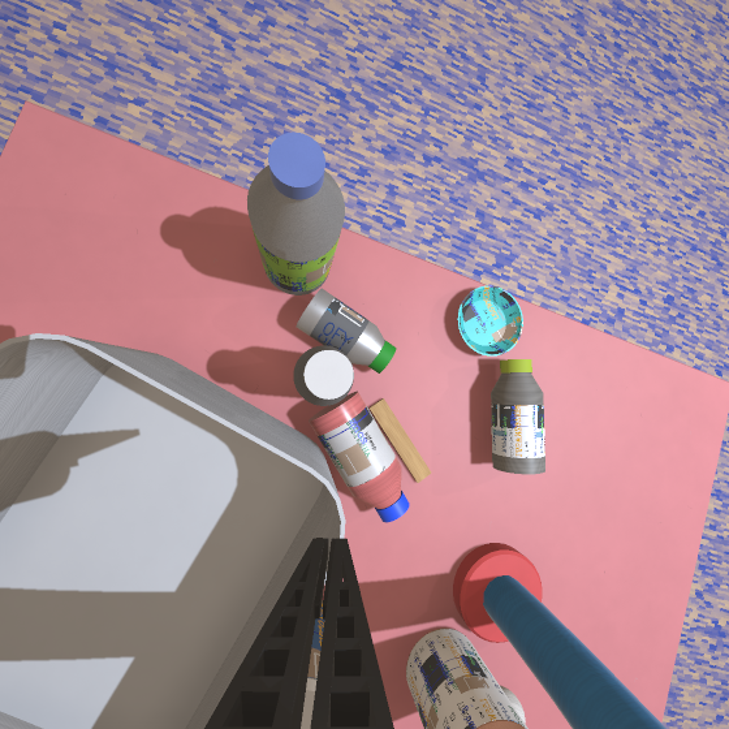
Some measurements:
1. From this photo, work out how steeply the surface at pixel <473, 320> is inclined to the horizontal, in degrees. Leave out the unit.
0
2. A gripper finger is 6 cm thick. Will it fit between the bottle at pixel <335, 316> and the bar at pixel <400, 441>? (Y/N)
N.
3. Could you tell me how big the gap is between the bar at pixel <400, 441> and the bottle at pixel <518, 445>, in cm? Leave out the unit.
6
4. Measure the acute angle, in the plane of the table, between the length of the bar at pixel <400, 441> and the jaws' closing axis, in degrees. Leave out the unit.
56
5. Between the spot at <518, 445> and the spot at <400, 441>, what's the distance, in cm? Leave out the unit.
11
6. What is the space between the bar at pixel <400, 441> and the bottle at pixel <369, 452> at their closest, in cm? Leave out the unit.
1
